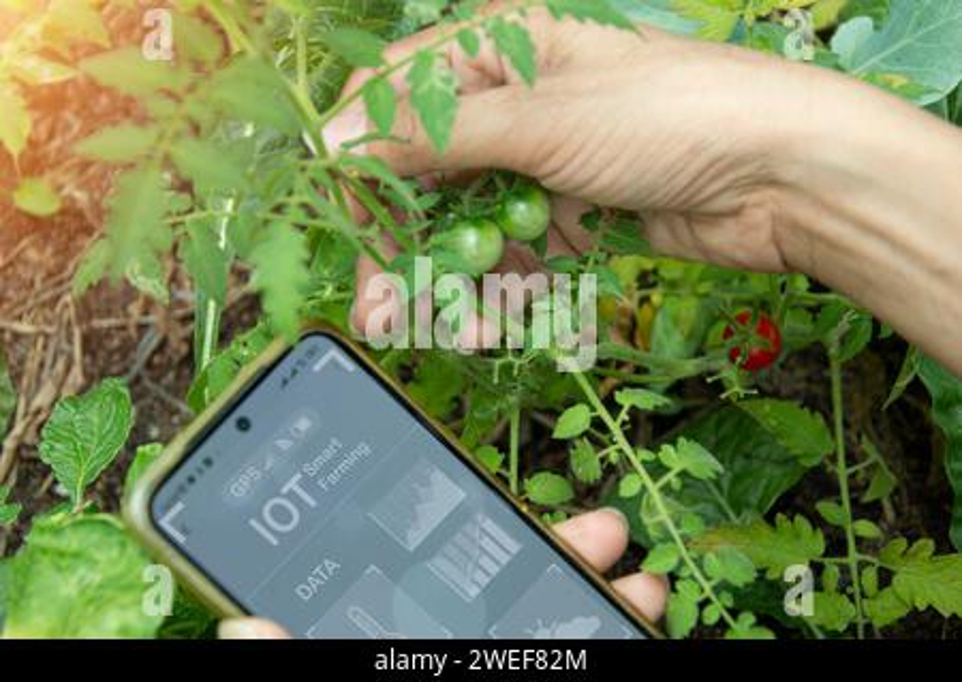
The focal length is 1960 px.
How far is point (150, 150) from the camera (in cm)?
52.0
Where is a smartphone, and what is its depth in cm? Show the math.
Position in the image: (355, 518)
Endpoints: (167, 450), (655, 633)
Apparent size = √((655 − 167)² + (633 − 450)²) = 521 px
Actual size ≈ 16.0 cm
Depth = focal length × actual size / apparent size = 1960 × 16.0 / 521 = 60.2 cm
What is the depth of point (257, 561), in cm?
59.1
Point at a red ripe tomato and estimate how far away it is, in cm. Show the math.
Position in the image: (755, 341)
Endpoints: (745, 311), (764, 368)
Apparent size = √((764 − 745)² + (368 − 311)²) = 60 px
Actual size ≈ 2.2 cm
Depth = focal length × actual size / apparent size = 1960 × 2.2 / 60 = 71.9 cm
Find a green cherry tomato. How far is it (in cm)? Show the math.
Position in the image: (475, 244)
Endpoints: (452, 227), (499, 261)
Apparent size = √((499 − 452)² + (261 − 227)²) = 58 px
Actual size ≈ 1.8 cm
Depth = focal length × actual size / apparent size = 1960 × 1.8 / 58 = 60.8 cm
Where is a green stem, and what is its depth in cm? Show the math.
Position in the image: (845, 486)
Endpoints: (832, 345), (860, 638)
Apparent size = √((860 − 832)² + (638 − 345)²) = 294 px
Actual size ≈ 10.7 cm
Depth = focal length × actual size / apparent size = 1960 × 10.7 / 294 = 71.3 cm
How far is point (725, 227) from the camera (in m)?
0.663
